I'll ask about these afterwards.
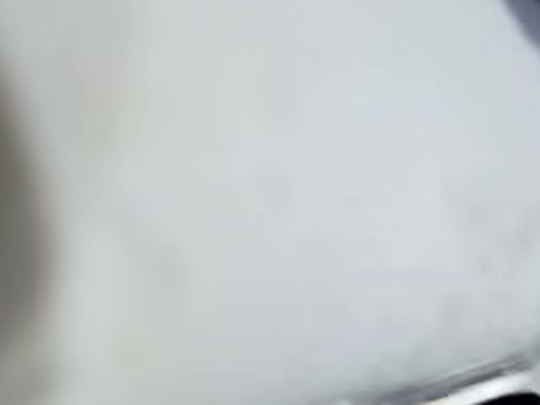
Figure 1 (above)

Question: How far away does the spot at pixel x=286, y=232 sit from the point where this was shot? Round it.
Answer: I'd estimate 7 centimetres.

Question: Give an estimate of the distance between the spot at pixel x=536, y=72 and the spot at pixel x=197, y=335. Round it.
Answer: My estimate is 5 centimetres.

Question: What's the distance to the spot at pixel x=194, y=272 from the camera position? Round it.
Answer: That's 7 centimetres.

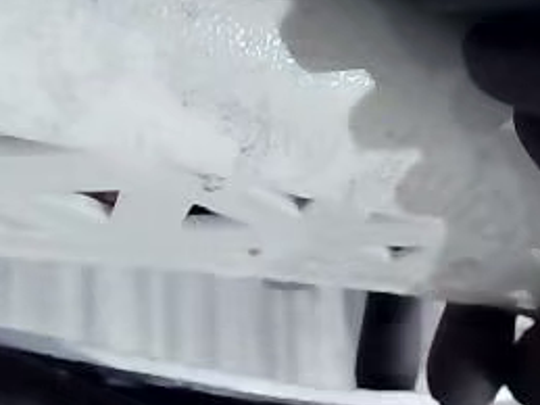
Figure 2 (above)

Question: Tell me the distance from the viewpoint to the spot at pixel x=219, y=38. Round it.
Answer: That's 6 centimetres.

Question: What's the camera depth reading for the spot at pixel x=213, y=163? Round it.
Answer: It's about 7 centimetres away.

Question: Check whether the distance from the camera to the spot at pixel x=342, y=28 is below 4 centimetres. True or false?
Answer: false

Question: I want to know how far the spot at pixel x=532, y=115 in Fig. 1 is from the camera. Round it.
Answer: Approximately 7 centimetres.

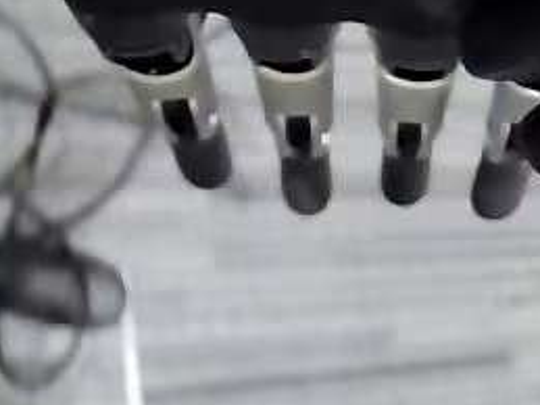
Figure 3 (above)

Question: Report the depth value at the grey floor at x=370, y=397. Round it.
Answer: Roughly 63 centimetres.

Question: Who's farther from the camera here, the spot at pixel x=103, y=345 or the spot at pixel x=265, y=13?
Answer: I think the spot at pixel x=103, y=345.

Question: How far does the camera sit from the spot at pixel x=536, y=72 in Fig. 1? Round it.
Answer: It's about 6 centimetres away.

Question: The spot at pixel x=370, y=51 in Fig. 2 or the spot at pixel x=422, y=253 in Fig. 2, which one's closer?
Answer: the spot at pixel x=370, y=51 in Fig. 2

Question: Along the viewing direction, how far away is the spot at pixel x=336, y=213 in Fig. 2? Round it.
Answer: Close to 8 centimetres.

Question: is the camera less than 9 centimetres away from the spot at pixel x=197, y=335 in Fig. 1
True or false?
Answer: true

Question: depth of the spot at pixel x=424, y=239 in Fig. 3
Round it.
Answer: Its depth is about 67 centimetres.

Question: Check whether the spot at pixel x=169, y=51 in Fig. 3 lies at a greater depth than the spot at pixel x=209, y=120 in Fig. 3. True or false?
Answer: false

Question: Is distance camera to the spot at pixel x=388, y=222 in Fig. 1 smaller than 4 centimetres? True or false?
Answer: false

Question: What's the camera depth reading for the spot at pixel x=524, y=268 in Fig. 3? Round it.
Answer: The camera is 69 centimetres from the spot at pixel x=524, y=268 in Fig. 3.

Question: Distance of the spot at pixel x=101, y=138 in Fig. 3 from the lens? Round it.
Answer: Close to 62 centimetres.

